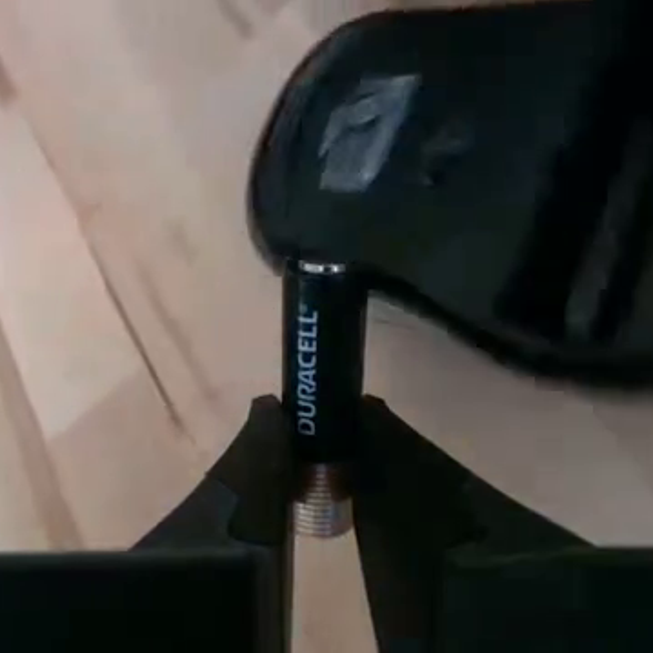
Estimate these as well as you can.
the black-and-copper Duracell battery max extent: 0.041 m
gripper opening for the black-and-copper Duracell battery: 0.011 m
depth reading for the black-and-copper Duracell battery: 0.083 m
